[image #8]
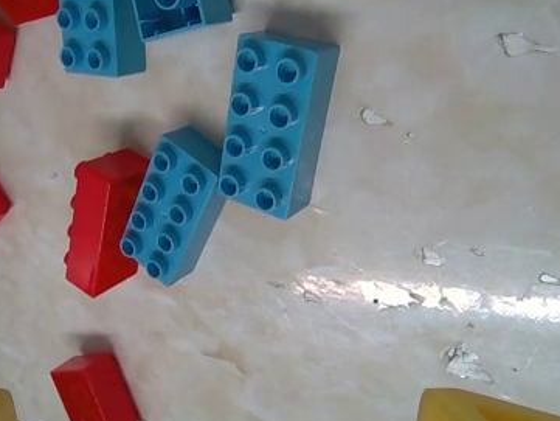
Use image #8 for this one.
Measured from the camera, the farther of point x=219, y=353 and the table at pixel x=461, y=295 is point x=219, y=353.
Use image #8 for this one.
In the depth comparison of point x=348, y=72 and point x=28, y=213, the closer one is point x=348, y=72.
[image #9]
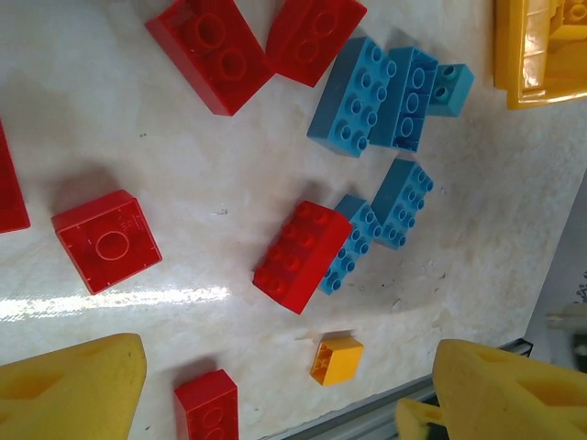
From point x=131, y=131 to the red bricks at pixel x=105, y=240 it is 51 mm.
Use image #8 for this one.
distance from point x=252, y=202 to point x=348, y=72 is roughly 60 mm
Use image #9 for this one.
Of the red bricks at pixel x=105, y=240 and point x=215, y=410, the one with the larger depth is point x=215, y=410.
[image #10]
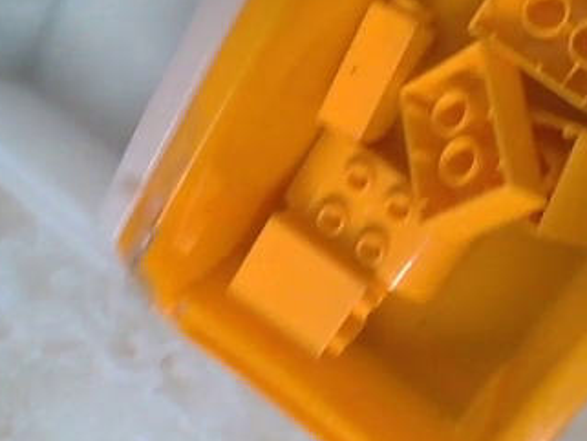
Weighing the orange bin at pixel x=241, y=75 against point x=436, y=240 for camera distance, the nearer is the orange bin at pixel x=241, y=75.
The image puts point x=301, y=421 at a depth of 230 mm.
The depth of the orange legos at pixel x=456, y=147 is 206 mm.
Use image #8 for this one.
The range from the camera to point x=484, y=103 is 203 mm.
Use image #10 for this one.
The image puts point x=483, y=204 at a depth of 196 mm.
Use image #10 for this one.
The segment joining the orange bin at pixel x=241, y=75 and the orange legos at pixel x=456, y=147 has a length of 65 mm.
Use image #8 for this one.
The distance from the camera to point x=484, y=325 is 226 mm.
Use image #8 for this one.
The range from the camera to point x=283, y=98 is 214 mm.
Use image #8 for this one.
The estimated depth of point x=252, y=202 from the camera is 234 mm.
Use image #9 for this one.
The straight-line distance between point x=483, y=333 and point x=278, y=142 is 465 mm.
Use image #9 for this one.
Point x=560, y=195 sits 556 mm from the camera.
